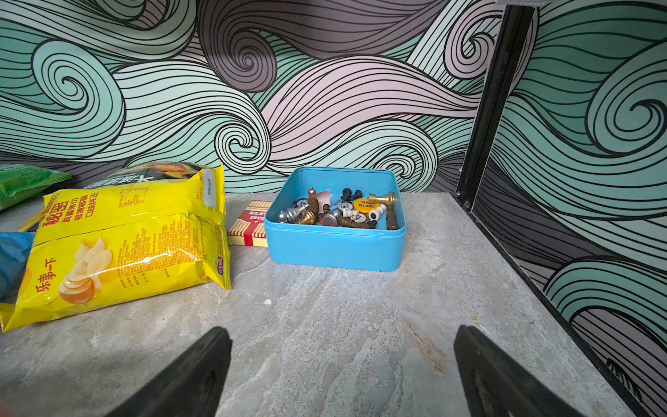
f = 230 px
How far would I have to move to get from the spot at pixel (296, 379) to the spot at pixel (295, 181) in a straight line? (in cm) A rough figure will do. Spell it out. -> twenty-nine centimetres
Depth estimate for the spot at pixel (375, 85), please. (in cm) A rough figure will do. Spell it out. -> forty-three centimetres
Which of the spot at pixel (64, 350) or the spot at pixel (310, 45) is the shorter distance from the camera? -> the spot at pixel (64, 350)
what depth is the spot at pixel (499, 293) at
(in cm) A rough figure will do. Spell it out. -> twenty-seven centimetres
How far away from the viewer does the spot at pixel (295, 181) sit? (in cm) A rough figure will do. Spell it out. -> forty-two centimetres
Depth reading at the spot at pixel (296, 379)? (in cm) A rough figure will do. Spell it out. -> twenty centimetres
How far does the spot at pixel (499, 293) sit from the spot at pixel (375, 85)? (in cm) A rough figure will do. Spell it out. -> thirty-six centimetres
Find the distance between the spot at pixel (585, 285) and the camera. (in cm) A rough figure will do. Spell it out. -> twenty-nine centimetres
